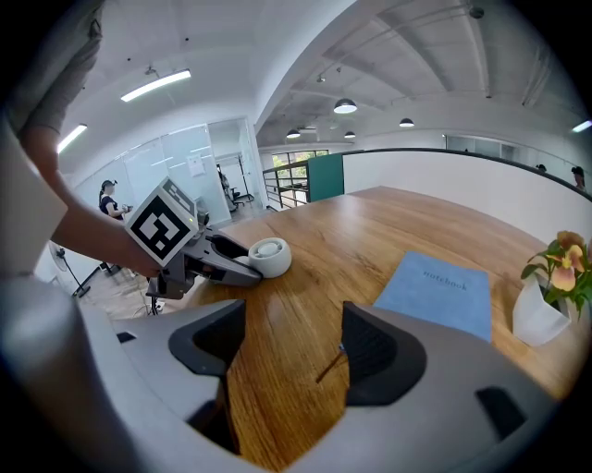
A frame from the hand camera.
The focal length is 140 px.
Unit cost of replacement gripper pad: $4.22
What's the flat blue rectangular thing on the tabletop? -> It's a blue notebook.
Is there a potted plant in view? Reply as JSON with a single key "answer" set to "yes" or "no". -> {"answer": "yes"}
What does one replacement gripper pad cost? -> One replacement gripper pad costs $4.22.
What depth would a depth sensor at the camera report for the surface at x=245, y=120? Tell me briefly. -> Approximately 2.699 m.
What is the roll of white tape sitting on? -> The roll of white tape is on the wooden table.
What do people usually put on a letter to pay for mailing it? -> A postage stamp
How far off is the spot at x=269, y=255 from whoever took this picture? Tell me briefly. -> Maybe 0.218 m.
